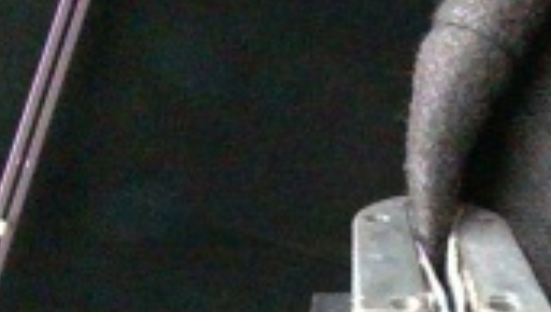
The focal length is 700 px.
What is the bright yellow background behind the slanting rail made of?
The background is not bright yellow but very dark, and its material isn't clear.
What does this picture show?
A fuzzy dark grey tapered thing reaches down to a pale grey metallic-looking piece at the lower right, with a thin slanting rail at the left against a dark background.
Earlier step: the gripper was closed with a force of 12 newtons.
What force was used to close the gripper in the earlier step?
12 newtons
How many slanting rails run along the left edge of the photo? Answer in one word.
One
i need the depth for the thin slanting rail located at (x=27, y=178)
1.15 meters
